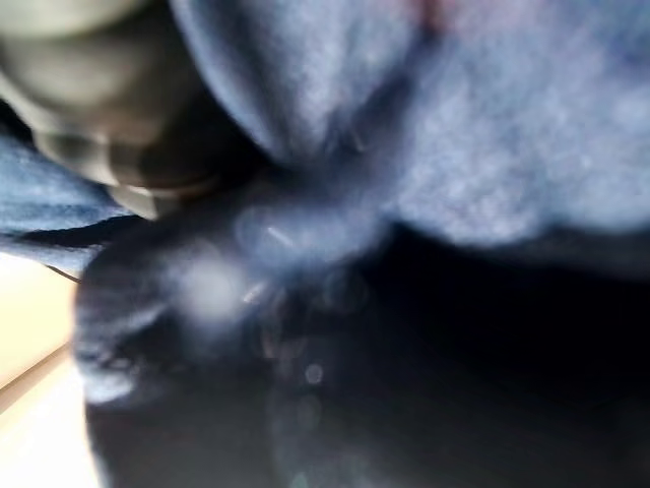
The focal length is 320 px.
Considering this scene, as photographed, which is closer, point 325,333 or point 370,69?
point 370,69

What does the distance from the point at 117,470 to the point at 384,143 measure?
91 mm

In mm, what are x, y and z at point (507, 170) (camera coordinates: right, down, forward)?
(40, -18, 65)

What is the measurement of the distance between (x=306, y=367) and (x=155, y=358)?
0.035 metres

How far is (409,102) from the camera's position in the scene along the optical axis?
6.0 centimetres

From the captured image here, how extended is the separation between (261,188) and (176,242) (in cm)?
2.2

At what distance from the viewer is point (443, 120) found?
0.061m

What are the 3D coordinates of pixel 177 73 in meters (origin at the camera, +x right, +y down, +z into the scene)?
(-0.023, -0.032, 0.055)

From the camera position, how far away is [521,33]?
0.052 meters

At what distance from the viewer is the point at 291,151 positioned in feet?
0.211

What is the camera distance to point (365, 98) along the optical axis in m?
0.060

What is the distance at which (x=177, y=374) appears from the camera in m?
0.077

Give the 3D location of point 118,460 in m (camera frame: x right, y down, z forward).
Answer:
(-0.043, 0.046, 0.073)

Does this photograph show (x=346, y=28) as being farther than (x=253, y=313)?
No

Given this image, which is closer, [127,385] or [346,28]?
[346,28]

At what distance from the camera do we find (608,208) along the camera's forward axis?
6.3 cm

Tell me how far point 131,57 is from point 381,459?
8.5 centimetres

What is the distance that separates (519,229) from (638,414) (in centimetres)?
4.2

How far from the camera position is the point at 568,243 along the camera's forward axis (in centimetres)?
6.9

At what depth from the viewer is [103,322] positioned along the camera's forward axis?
7.3cm

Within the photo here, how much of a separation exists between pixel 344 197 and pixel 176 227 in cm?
3.7
